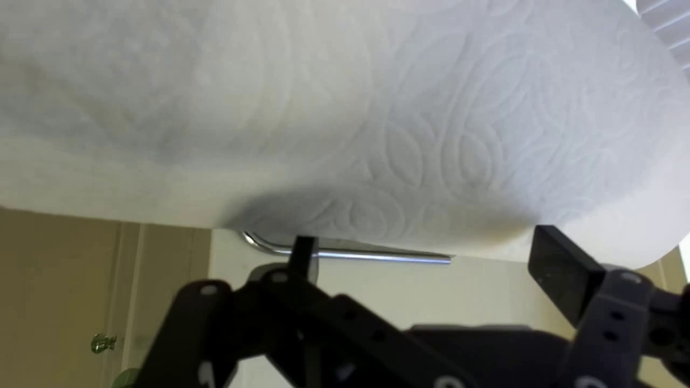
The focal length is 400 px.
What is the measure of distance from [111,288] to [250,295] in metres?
1.053

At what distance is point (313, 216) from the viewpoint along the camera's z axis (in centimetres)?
13.4

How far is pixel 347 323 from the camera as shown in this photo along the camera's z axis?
3.46 inches

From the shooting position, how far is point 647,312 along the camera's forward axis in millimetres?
93

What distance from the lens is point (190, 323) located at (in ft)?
0.308

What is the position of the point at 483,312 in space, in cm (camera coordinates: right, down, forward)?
(10.2, 8.8, 29.8)

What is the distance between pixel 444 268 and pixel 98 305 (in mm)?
983

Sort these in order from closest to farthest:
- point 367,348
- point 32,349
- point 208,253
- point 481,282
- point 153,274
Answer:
point 367,348, point 208,253, point 481,282, point 153,274, point 32,349

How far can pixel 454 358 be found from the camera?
8.6cm

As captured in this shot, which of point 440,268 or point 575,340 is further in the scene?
point 440,268

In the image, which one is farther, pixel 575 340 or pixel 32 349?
pixel 32 349

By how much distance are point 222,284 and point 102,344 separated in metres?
0.617

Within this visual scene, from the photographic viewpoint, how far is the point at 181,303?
101mm

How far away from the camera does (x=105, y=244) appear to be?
3.301 ft

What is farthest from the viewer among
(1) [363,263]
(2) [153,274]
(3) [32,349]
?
(3) [32,349]

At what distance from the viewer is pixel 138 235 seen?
0.587 meters

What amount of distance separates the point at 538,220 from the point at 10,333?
113.9 centimetres

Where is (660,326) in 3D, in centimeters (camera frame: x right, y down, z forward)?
(8.8, 3.7, 11.2)

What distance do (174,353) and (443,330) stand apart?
0.202 ft

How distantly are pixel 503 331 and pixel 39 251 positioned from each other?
1.151 m

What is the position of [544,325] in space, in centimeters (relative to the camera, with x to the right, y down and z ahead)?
(16.5, 10.9, 33.2)

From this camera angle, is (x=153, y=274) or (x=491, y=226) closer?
(x=491, y=226)

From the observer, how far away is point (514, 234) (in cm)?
16.0
